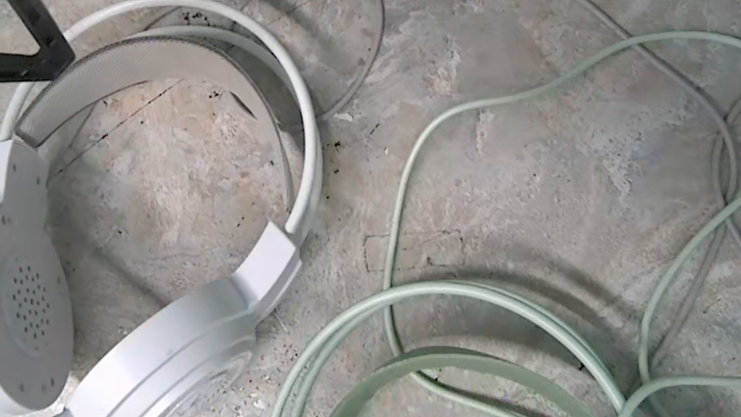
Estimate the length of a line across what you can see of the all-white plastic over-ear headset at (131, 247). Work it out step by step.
True span ≈ 17.5 cm
Edge pixels: (0, 136), (253, 350)
Span in the image = √((253 - 0)² + (350 - 136)²) = 331 px
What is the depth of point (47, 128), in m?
0.39
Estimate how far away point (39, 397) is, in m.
0.32
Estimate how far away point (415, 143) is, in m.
0.37
